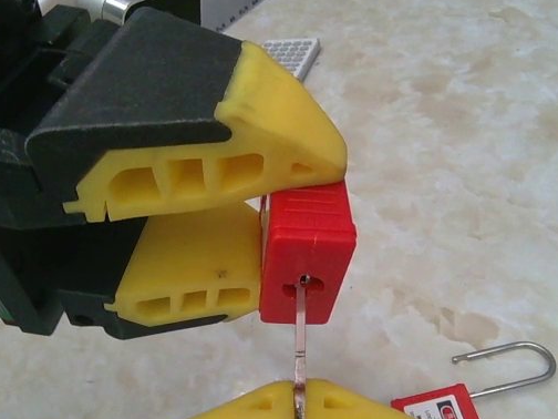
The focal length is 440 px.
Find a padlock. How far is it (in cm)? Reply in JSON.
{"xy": [306, 252], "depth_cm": 10.2}
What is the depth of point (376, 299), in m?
0.323
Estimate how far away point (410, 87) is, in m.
0.460
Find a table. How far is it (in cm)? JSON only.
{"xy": [489, 135], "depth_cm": 39.0}
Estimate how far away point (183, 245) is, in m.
0.135
